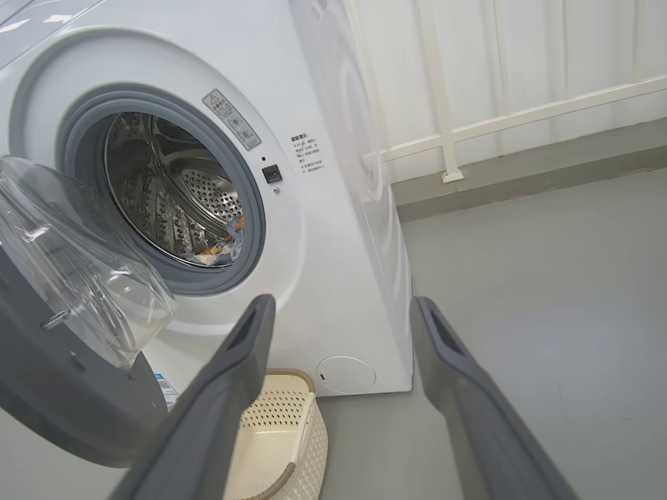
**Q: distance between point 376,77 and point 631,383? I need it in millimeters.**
Roughly 994 millimeters.

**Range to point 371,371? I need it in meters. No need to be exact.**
Roughly 0.56 meters.

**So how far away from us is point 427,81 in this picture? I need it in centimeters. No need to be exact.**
Roughly 105 centimeters.

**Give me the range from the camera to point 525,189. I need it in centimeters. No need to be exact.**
Roughly 107 centimeters.

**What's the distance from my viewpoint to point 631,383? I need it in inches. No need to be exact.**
Roughly 19 inches.

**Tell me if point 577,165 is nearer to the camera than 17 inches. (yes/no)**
No.

